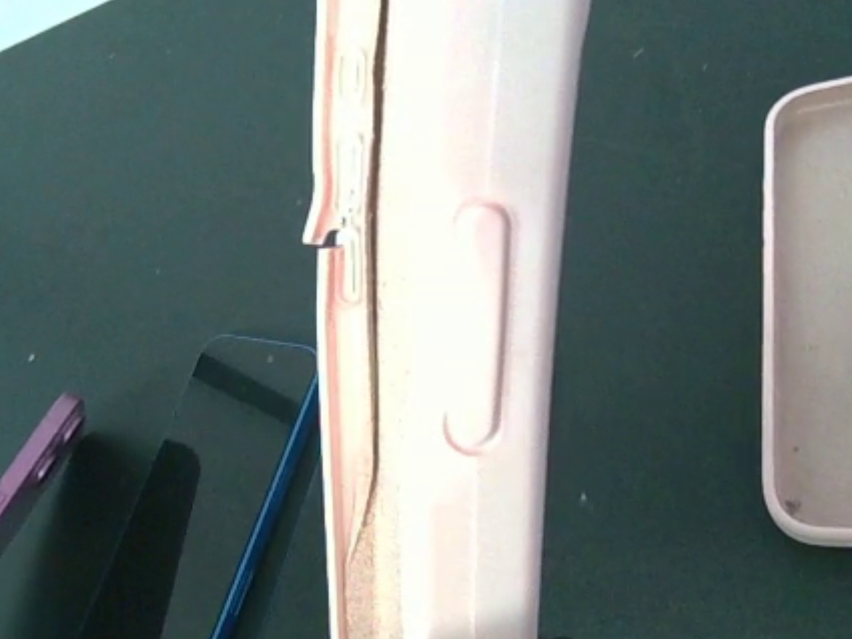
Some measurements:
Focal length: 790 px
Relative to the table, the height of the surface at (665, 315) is 0 cm.
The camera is 23 cm above the table.
